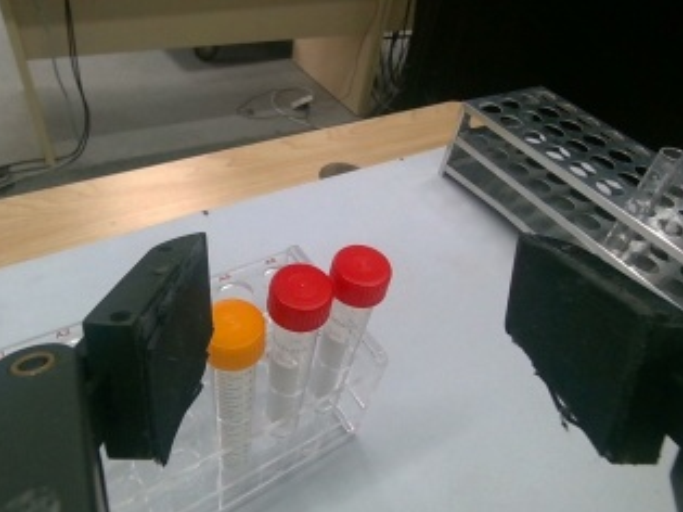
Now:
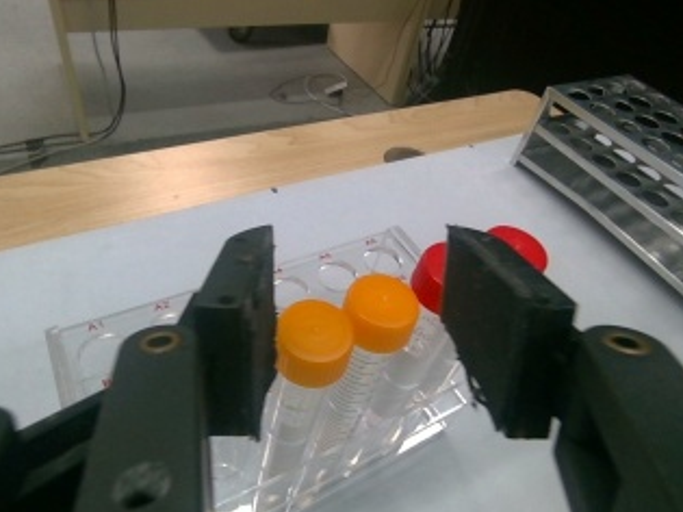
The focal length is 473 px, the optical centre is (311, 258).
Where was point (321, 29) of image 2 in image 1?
[286, 45]
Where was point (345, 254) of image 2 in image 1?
[246, 274]
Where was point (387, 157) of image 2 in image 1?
[322, 173]
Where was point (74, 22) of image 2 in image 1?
[33, 49]
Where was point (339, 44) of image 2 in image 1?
[304, 58]
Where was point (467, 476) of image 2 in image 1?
[374, 475]
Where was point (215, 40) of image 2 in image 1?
[182, 60]
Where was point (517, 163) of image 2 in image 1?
[444, 174]
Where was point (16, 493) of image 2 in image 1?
on the gripper
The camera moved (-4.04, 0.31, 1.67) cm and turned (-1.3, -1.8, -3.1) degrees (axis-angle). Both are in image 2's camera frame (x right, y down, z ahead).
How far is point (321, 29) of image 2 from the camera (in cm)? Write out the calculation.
Match in image 1: (286, 45)
Lens distortion: small
Corrected for the turn = (286, 45) rotated by (1.3, 1.8, 3.1) degrees = (313, 31)
Disparity in x = 313 - 321 = -8 px, too small to triangulate
Depth by eye: about 232.9 cm
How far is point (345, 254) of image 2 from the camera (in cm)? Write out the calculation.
Match in image 1: (246, 274)
Lens distortion: small
Corrected for the turn = (246, 274) rotated by (1.3, 1.8, 3.1) degrees = (261, 260)
Disparity in x = 261 - 345 = -84 px
Pixels from centre = 261 - 311 = -50 px
Depth = (focal length * move right - pixels from centre * move ahead) / disparity = (473 * (-4.04) - (-50) * 1.67) / (-84) = (-1910.92 - (-83.5)) / (-84) = -1827.42 / (-84) = 21.8 cm
